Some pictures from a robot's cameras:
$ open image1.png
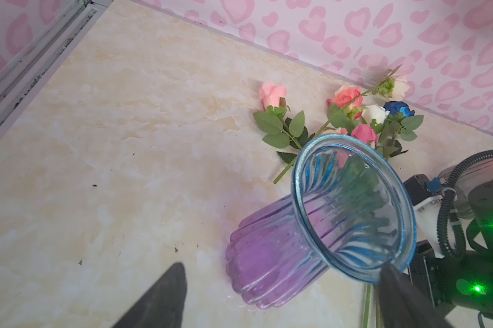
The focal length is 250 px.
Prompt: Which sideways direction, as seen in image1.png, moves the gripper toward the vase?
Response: right

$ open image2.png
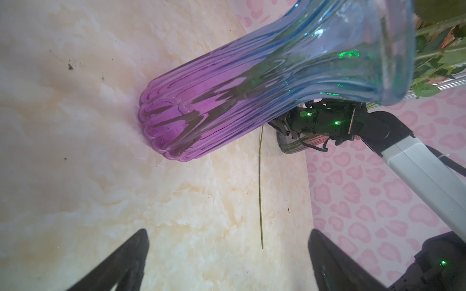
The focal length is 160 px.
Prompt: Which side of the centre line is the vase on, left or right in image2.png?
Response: right

